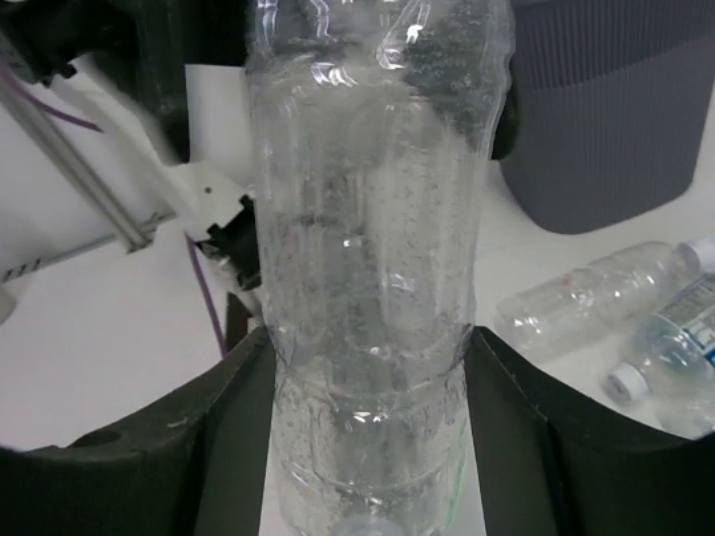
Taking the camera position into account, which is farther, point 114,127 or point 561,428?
point 114,127

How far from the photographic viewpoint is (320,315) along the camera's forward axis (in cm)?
13.1

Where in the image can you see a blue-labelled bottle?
(691, 323)

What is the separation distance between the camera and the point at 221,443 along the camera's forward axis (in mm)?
94

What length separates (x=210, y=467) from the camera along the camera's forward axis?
8.9 centimetres

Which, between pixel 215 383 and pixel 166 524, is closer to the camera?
pixel 166 524

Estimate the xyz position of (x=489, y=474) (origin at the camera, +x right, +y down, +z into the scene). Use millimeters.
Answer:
(29, 45, 114)

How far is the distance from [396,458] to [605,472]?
9.4cm

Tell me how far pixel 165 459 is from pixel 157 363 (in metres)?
0.637

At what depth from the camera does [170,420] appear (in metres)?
0.085

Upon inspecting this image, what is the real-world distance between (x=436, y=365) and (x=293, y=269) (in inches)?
1.81

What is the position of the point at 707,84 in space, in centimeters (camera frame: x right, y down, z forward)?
(33.8, -17.7, 48.2)

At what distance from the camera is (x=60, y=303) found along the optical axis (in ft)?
2.723

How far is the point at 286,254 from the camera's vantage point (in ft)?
0.423

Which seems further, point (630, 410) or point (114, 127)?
point (114, 127)

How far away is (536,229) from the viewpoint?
2.047ft

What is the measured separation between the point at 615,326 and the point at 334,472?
0.426 metres

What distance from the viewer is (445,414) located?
14.5cm

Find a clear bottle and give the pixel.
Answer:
(592, 297)
